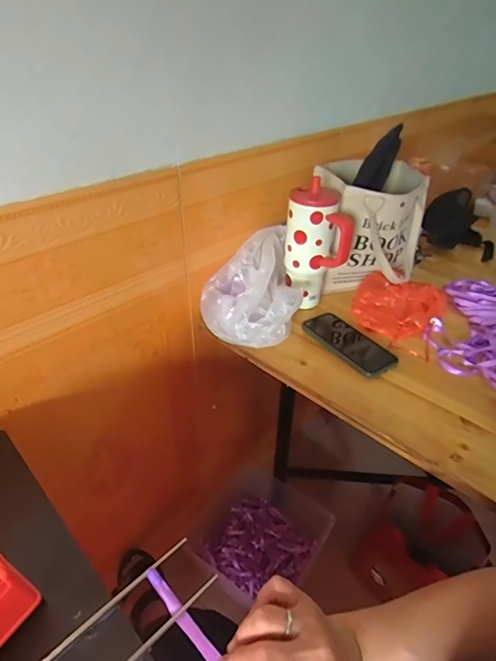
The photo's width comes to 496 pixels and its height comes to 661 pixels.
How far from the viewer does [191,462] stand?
99.0 cm

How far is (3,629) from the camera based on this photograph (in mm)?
322

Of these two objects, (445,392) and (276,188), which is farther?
(276,188)

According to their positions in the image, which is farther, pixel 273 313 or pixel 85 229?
pixel 273 313

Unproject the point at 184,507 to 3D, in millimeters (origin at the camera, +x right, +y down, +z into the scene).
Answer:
(-162, 453, 1029)

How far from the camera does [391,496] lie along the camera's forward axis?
39.44 inches

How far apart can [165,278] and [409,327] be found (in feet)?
1.448

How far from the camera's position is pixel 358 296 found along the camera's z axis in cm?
79.0

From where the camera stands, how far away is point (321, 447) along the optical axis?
142.7cm

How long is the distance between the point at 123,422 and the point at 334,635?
1.748ft

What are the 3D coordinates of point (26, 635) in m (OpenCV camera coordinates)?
(-0.193, 0.267, 0.351)

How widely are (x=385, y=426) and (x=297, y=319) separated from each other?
0.272 metres

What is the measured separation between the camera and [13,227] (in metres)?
0.475

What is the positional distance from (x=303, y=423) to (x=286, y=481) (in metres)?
0.310

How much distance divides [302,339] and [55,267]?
0.405 m

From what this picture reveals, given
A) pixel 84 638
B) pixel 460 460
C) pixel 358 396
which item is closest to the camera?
pixel 84 638

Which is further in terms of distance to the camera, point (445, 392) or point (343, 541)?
point (343, 541)

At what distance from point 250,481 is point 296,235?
80.5 cm

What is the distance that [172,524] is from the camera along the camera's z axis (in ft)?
3.297

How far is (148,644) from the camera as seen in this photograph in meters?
0.336

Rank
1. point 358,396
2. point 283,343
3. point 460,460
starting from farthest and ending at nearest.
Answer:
point 283,343 > point 358,396 > point 460,460

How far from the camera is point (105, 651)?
334 mm

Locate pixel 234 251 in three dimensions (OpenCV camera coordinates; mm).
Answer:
(-25, -152, 768)
